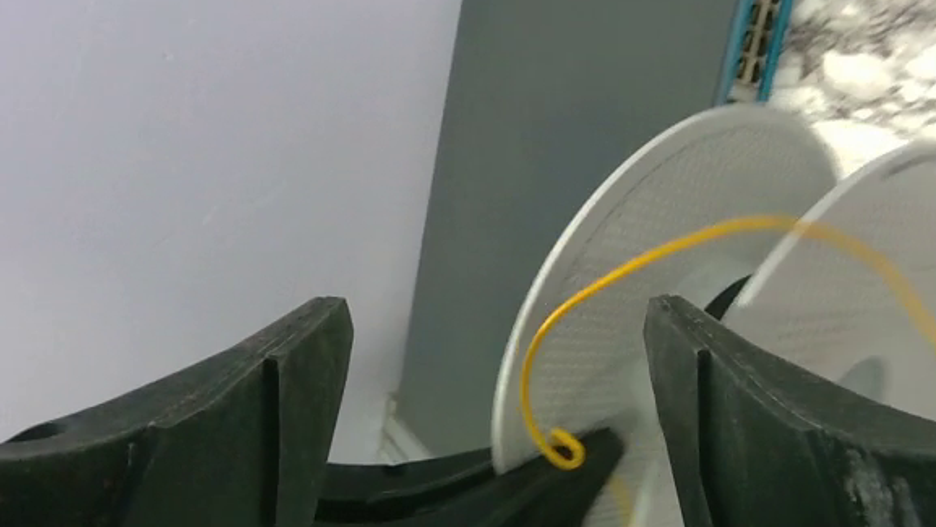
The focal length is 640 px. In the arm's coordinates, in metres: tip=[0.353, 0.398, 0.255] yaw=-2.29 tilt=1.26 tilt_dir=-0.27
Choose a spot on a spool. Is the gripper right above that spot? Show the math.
Spool: pixel (649, 211)
Going straight down, the gripper lands at: (886, 314)
Error right in the image ≈ -0.013 m
Error up in the image ≈ 0.033 m
Image right, in the arm's axes = (cos(yaw), sin(yaw)) = (cos(-2.29), sin(-2.29)) = (-0.659, -0.752)
Image up, in the arm's axes = (-sin(yaw), cos(yaw)) = (0.752, -0.659)
Move = error right × image right + error up × image up = -0.013 × (-0.659, -0.752) + 0.033 × (0.752, -0.659) = (0.033, -0.012) m
Target = tip + move = (0.353, 0.398) + (0.033, -0.012) = (0.386, 0.386) m
Distance to move = √(0.033² + (-0.012)²) = 0.035 m
Lined up (within 0.02 m)? 0.035 ≥ 0.02, so no
